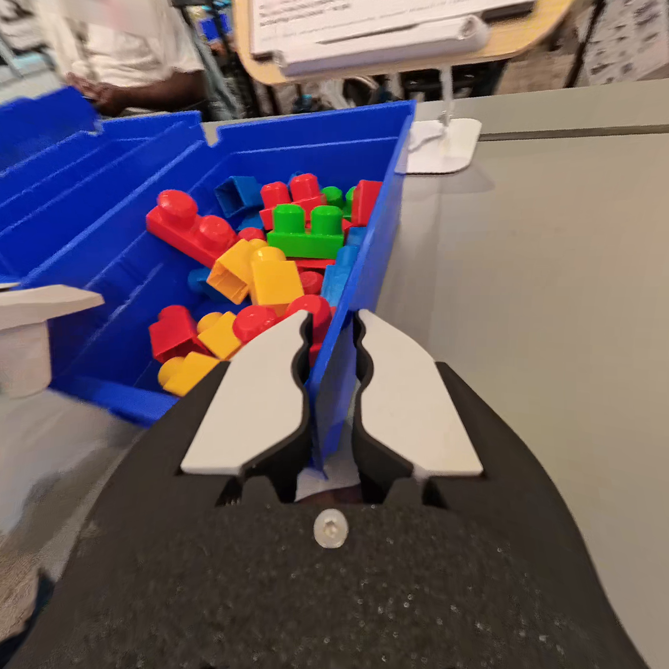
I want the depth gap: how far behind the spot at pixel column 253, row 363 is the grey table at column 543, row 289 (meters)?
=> 0.131
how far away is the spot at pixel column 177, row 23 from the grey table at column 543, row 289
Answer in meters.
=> 1.445
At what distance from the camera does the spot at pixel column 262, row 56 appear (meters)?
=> 0.326
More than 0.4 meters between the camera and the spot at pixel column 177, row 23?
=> yep
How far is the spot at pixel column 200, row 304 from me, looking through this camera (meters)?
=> 0.287
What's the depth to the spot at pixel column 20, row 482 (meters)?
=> 0.208
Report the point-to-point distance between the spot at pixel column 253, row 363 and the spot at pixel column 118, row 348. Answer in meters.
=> 0.196
